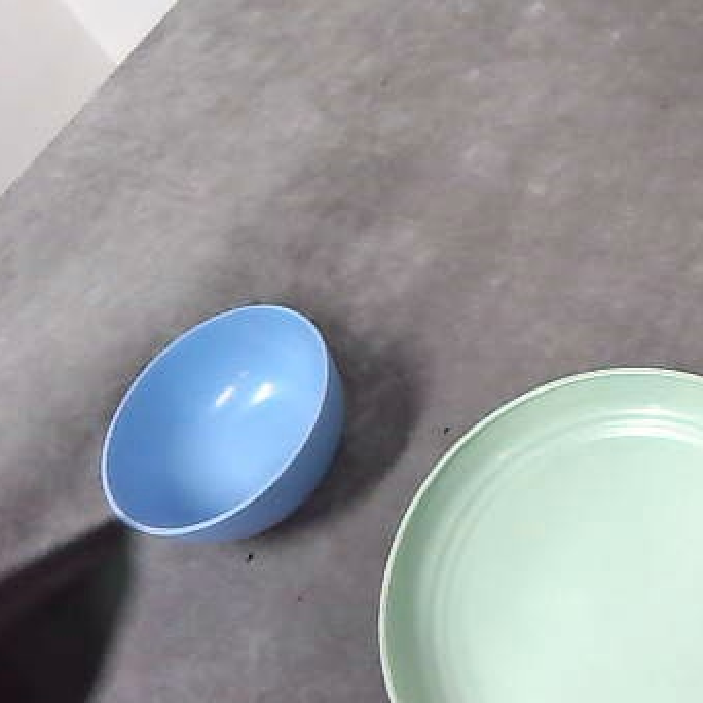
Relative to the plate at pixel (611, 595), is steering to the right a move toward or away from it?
toward
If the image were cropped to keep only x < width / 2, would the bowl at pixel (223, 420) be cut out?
no
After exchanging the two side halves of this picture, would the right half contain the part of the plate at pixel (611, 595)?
no
